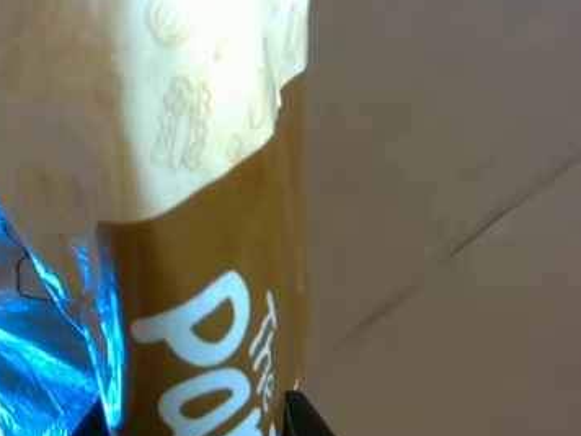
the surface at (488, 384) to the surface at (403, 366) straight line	0.039 m
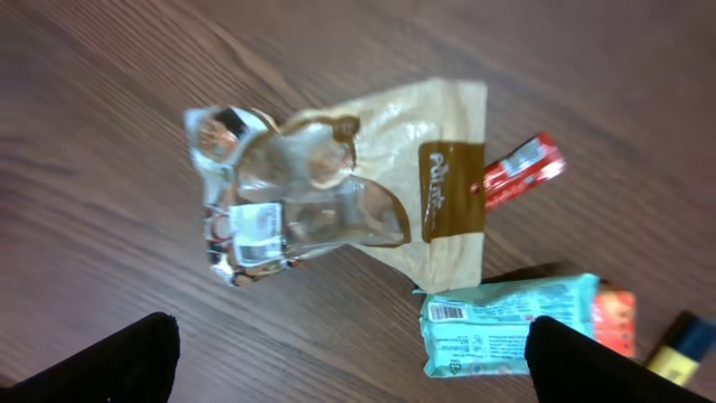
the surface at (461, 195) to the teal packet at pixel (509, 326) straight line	0.105 m
